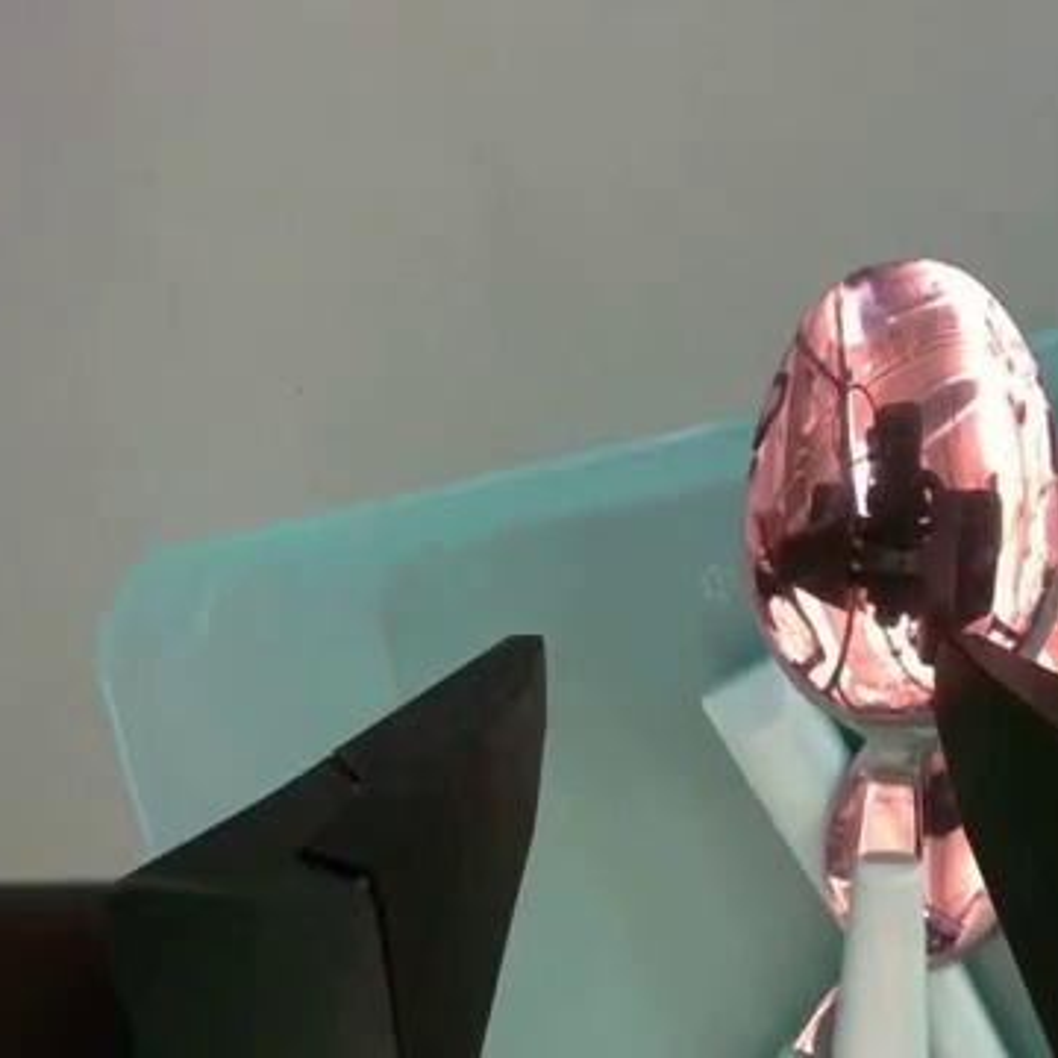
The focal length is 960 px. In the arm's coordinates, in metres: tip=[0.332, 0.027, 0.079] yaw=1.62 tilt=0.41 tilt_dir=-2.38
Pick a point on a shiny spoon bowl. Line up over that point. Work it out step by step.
Shiny spoon bowl: pixel (897, 483)
Where the gripper would land: (790, 662)
Offset right in the image ≈ 0.014 m
Offset up in the image ≈ 0.023 m
Image right, in the arm's axes = (cos(yaw), sin(yaw)) = (cos(1.62), sin(1.62)) = (-0.049, 0.999)
Image up, in the arm's axes = (-sin(yaw), cos(yaw)) = (-0.999, -0.049)
Move = offset right * image right + offset up * image up = 0.014 * (-0.049, 0.999) + 0.023 * (-0.999, -0.049) = (-0.024, 0.013) m
New position = tip + move = (0.332, 0.027) + (-0.024, 0.013) = (0.308, 0.040) m
Length of the move = sqrt((-0.024)^2 + 0.013^2) = 0.027 m
Lined up to begin with (within 0.02 m)? 0.027 >= 0.02, so no
